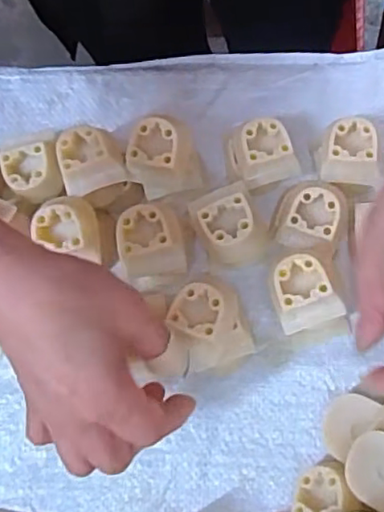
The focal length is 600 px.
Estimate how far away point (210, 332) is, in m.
0.337
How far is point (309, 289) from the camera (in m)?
0.338
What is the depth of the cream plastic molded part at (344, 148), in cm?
39.1
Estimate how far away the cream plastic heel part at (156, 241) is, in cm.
37.5
